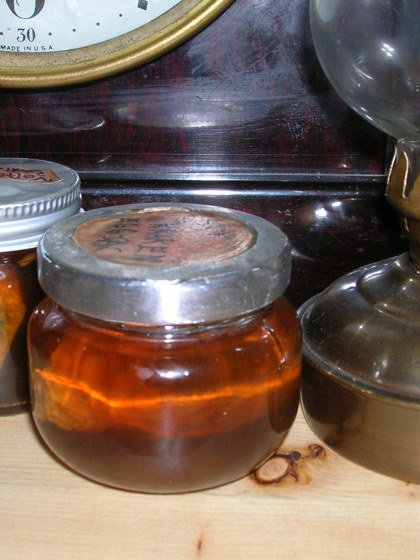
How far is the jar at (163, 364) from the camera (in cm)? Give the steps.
Endpoints: (163, 202), (163, 492)
Actual size: about 6.6 cm
Size in the image = 492 - 202 = 290 px
Focal length: about 990 px
Depth = focal length * actual size / size in the image = 990 * 6.6 / 290 = 22.5 cm
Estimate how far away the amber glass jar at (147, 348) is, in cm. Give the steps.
Endpoints: (164, 202), (164, 493)
Actual size: about 6.6 cm
Size in the image = 493 - 202 = 291 px
Depth = focal length * actual size / size in the image = 990 * 6.6 / 291 = 22.5 cm
